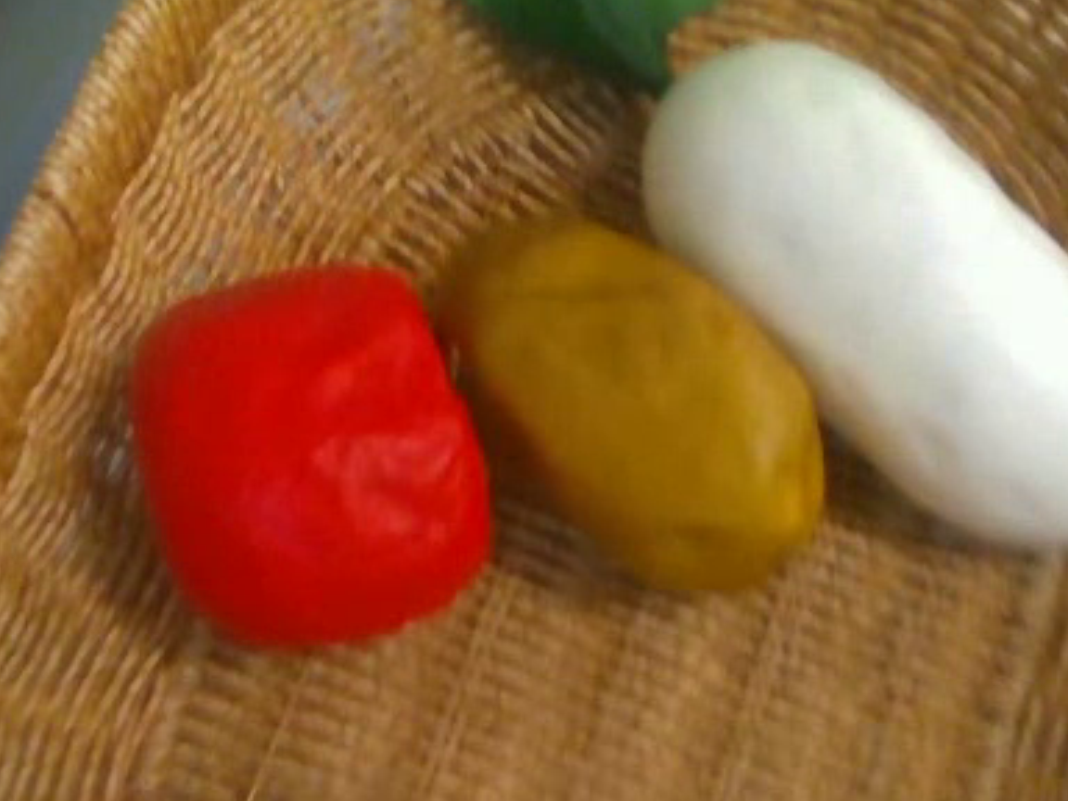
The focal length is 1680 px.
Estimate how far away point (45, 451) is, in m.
0.334
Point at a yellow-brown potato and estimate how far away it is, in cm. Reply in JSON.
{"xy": [632, 396], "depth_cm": 32.9}
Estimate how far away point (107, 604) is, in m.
0.349
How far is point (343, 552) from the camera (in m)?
0.299
